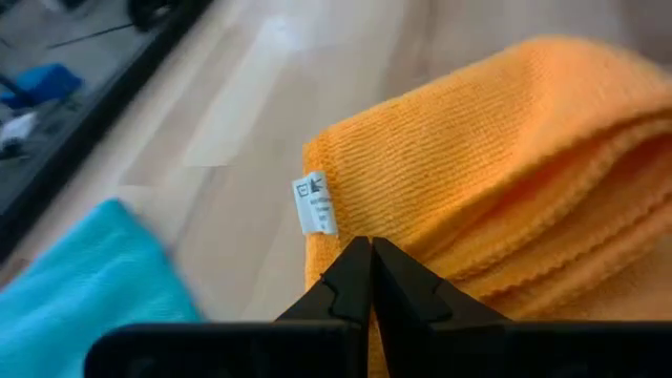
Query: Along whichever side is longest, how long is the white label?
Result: 2.1 centimeters.
